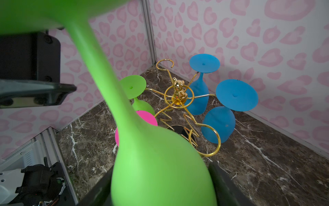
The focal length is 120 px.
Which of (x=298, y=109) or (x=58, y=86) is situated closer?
(x=58, y=86)

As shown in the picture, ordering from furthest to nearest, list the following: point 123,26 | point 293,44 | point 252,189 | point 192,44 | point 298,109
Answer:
1. point 123,26
2. point 192,44
3. point 298,109
4. point 252,189
5. point 293,44

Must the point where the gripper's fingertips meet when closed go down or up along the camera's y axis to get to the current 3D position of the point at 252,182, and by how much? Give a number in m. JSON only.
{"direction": "down", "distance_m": 0.199}

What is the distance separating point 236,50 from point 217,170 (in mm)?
517

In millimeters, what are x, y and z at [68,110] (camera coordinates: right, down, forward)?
(-524, 33, 636)

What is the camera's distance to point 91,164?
47.6cm

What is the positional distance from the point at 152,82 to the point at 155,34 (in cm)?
28.8

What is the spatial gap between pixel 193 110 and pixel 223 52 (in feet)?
0.994

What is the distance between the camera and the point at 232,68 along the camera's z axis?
514 millimetres

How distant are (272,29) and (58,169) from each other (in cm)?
89.8

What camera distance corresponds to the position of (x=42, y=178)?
34.8 centimetres

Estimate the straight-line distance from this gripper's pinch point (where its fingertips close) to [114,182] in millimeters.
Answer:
44

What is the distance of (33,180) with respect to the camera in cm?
33.2

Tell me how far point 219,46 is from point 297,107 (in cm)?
35.9

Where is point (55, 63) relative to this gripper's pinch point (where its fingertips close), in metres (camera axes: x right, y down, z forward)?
(-0.124, -0.094, 0.037)

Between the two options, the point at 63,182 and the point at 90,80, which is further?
the point at 90,80

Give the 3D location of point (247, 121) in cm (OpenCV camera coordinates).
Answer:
(38.0, 7.5, 51.8)

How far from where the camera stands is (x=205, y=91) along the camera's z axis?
0.347 m

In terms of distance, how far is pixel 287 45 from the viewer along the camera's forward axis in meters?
0.354

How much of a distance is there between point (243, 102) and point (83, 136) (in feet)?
2.134

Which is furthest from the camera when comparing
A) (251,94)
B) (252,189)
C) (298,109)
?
(298,109)

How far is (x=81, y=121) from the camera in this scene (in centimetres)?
60.6

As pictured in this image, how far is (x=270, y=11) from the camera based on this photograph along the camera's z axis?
0.342 m

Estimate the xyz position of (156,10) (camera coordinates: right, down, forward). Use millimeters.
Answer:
(-36, -472, 621)

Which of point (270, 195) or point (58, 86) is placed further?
point (270, 195)

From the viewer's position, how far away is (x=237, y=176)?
403mm

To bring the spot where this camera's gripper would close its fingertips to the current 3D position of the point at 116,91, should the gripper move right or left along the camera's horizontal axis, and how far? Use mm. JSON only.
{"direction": "left", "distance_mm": 20}
